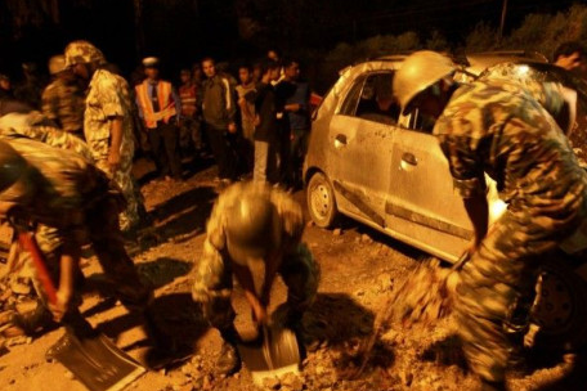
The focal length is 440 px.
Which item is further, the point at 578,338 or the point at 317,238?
the point at 317,238

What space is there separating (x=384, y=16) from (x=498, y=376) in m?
12.1

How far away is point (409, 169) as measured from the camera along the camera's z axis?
12.2ft

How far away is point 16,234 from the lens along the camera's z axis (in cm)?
327

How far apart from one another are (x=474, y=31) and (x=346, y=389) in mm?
9219

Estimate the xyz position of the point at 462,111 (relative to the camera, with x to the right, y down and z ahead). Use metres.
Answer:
(0.84, -0.41, 2.15)

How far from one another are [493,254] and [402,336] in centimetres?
124

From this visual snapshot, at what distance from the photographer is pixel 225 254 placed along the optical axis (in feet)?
8.73

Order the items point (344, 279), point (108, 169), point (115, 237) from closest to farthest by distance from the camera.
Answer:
1. point (115, 237)
2. point (344, 279)
3. point (108, 169)

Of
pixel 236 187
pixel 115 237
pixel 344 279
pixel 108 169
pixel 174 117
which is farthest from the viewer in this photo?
pixel 174 117

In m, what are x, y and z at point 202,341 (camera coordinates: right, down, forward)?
(-0.69, 1.14, 3.44)

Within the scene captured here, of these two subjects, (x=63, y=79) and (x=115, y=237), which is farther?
(x=63, y=79)

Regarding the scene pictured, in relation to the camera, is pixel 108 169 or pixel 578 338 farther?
pixel 108 169

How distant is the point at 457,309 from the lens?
2.28 m

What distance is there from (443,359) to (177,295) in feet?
8.20

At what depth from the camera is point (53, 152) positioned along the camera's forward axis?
2948 millimetres

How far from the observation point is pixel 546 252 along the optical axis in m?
2.12

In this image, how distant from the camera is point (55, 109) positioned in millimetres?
5070

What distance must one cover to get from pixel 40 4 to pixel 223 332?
264 inches

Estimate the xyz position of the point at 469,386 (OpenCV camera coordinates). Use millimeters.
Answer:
(1110, 1205, 2635)

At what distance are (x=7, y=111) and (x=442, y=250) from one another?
3676 millimetres

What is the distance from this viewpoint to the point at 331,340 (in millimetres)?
3200

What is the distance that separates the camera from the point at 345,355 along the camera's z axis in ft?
9.84
